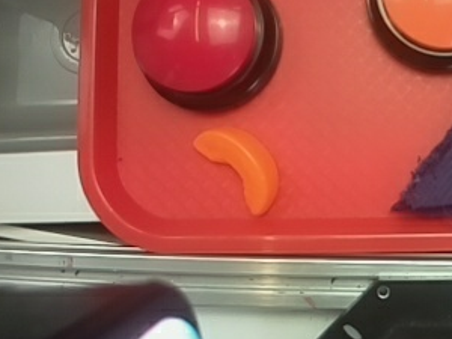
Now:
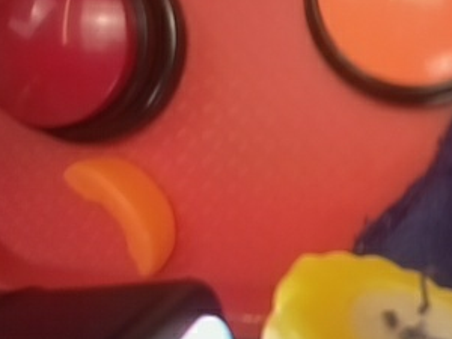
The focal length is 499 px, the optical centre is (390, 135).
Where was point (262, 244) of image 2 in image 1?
[344, 183]
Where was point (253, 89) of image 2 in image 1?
[331, 71]
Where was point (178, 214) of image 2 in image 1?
[280, 166]
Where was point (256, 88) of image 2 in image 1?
[333, 70]
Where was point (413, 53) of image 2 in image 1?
[447, 30]
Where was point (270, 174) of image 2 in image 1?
[347, 130]
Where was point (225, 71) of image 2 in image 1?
[310, 60]
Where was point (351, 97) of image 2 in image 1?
[401, 71]
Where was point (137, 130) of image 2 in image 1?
[247, 107]
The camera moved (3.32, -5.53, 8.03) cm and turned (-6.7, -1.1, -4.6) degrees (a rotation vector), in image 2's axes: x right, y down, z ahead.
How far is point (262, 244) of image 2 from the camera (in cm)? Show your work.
In image 1: (344, 183)
Lens distortion: small
Corrected for the turn = (344, 183) rotated by (6.7, 1.1, 4.6) degrees = (352, 121)
Parallax in y = 121 - 244 = -123 px
Pixels from centre = 121 - 135 = -14 px
Depth = (focal length * move down - pixels from centre * move ahead) / parallax = (499 * (-5.53) - (-14) * 8.03) / (-123) = (-2759.47 - (-112.42)) / (-123) = -2647.05 / (-123) = 21.5 cm
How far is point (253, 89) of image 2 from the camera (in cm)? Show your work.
In image 1: (331, 71)
Lens distortion: small
Corrected for the turn = (331, 71) rotated by (6.7, 1.1, 4.6) degrees = (347, 6)
Parallax in x = 347 - 253 = 94 px
Pixels from centre = 347 - 390 = -43 px
Depth = (focal length * move right - pixels from centre * move ahead) / parallax = (499 * 3.32 - (-43) * 8.03) / 94 = (1656.68 - (-345.29)) / 94 = 2001.97 / 94 = 21.3 cm
